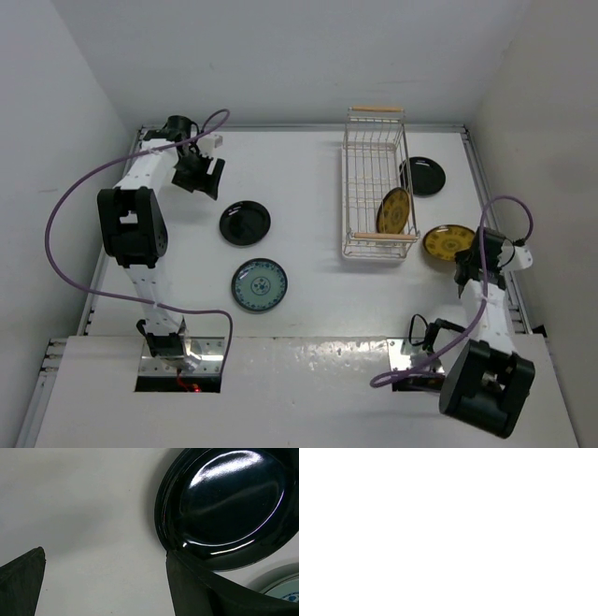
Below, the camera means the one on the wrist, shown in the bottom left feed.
Please say distance from gripper finger tip until the teal-green plate located at (x=292, y=590). (in cm)
Answer: 27.7
